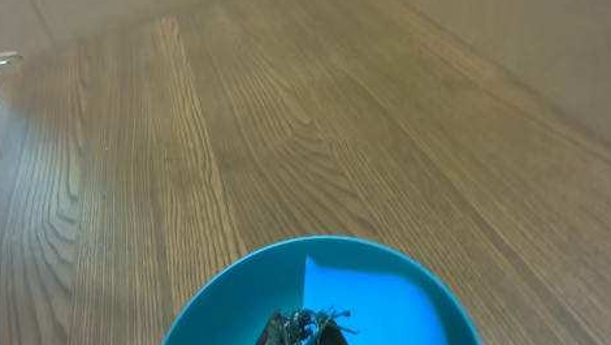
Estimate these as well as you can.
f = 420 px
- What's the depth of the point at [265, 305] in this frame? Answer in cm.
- about 27.7 cm
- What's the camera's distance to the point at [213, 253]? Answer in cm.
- about 39.4 cm
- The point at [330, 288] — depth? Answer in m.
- about 0.274 m
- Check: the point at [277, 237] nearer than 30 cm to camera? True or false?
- false
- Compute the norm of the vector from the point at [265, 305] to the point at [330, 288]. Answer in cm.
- about 4.5 cm
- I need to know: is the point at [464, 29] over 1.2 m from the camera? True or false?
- false
